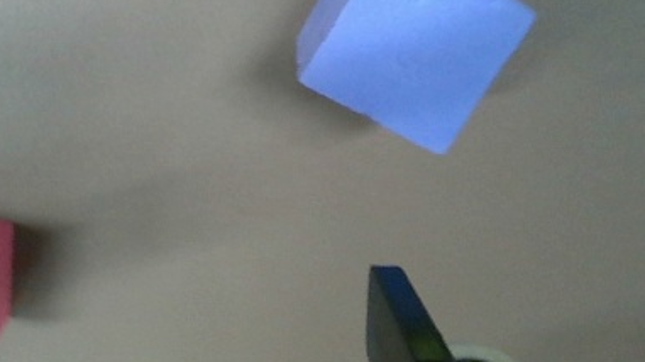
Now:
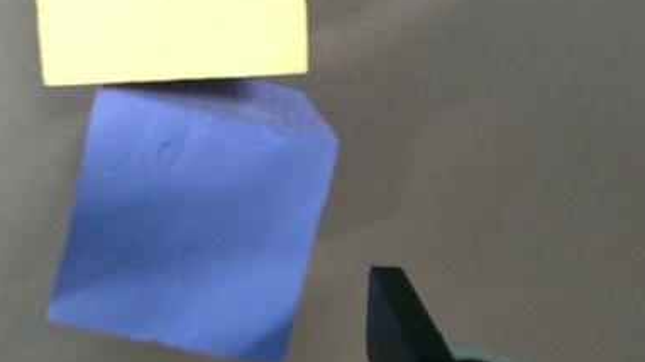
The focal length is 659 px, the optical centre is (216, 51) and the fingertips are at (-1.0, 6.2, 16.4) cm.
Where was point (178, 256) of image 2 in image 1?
[401, 62]
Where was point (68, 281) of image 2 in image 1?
[321, 59]
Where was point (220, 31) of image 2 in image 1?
out of view
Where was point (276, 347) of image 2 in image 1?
[443, 142]
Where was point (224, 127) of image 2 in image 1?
out of view
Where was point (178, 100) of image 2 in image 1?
out of view
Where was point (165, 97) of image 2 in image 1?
out of view
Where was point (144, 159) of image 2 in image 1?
out of view
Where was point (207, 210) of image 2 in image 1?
[431, 37]
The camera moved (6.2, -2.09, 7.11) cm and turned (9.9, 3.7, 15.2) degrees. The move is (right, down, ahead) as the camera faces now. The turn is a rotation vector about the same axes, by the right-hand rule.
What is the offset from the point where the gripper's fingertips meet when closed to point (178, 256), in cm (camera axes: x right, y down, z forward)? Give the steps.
Match in image 1: (401, 62)
Lens distortion: small
With the camera's turn undone = (401, 62) rotated by (-9.9, -3.7, -15.2) degrees = (370, 131)
Shift in x = 370 - 178 = 192 px
Pixels from centre = 370 - 216 = 154 px
Depth = (focal length * move right - pixels from centre * move ahead) / shift = (659 * 6.2 - 154 * 7.11) / 192 = (4085.8 - 1094.94) / 192 = 2990.86 / 192 = 15.6 cm
Right of the camera = (x - centre x) * depth / focal length = (178 - 216) * 15.6 / 659 = -0.9 cm
Down from the camera = (y - centre y) * depth / focal length = (256 - 51) * 15.6 / 659 = 4.9 cm
From the fingertips = (right, down, depth) - fingertips = (-0.9, 4.9, 15.6) - (-1.0, 6.2, 16.4) = (0.1, -1.3, -0.8) cm
Between the fingers? maybe
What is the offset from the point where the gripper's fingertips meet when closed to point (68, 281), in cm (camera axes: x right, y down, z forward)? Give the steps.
Match in image 1: (321, 59)
Lens distortion: small
With the camera's turn undone = (321, 59) rotated by (-9.9, -3.7, -15.2) degrees = (293, 150)
Shift in x = 293 - 68 = 225 px
Pixels from centre = 293 - 216 = 77 px
Depth = (focal length * move right - pixels from centre * move ahead) / shift = (659 * 6.2 - 77 * 7.11) / 225 = (4085.8 - 547.47) / 225 = 3538.33 / 225 = 15.7 cm
Right of the camera = (x - centre x) * depth / focal length = (68 - 216) * 15.7 / 659 = -3.5 cm
Down from the camera = (y - centre y) * depth / focal length = (281 - 51) * 15.7 / 659 = 5.5 cm
From the fingertips = (right, down, depth) - fingertips = (-3.5, 5.5, 15.7) - (-1.0, 6.2, 16.4) = (-2.5, -0.7, -0.7) cm
Between the fingers? maybe
